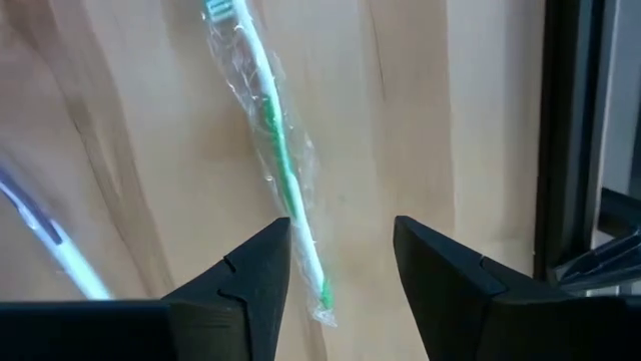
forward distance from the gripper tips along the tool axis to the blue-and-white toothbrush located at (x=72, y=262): 3.6cm
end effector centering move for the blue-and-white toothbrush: Left: 13.0cm; down: 3.8cm
